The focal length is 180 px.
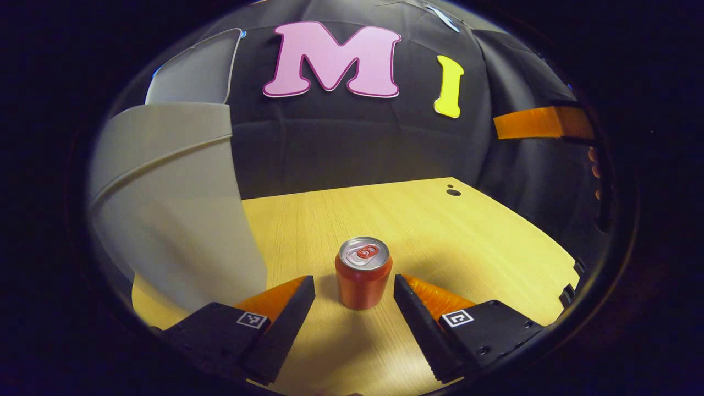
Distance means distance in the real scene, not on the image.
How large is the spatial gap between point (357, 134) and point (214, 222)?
0.43 m

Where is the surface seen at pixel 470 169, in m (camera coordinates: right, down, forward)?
(0.556, -0.183, 0.675)

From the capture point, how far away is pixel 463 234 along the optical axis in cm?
37.1

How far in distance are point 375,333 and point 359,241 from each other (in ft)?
0.52

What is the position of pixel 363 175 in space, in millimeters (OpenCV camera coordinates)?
(36, -103, 553)

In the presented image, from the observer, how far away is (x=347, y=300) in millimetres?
207

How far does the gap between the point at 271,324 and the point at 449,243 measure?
1.264ft

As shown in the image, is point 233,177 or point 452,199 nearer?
point 233,177

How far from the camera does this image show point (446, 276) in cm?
26.5

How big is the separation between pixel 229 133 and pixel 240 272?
0.644ft

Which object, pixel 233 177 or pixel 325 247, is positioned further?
pixel 325 247

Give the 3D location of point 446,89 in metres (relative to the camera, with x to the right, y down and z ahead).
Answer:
(0.315, -0.432, 0.404)

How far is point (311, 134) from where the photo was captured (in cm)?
42.0

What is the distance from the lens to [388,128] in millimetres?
463

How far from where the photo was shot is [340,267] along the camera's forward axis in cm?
18.0

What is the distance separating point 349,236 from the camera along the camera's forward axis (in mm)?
374

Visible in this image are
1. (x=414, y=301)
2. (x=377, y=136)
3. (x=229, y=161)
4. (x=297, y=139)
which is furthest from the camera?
(x=377, y=136)

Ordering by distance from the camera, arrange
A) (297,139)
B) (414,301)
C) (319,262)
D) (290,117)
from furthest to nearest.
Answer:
(297,139)
(290,117)
(319,262)
(414,301)

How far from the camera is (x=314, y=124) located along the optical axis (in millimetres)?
404

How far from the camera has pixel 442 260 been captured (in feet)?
0.99

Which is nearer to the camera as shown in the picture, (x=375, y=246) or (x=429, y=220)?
(x=375, y=246)

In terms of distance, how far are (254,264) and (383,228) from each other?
11.19 inches

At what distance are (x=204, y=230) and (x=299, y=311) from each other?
120mm
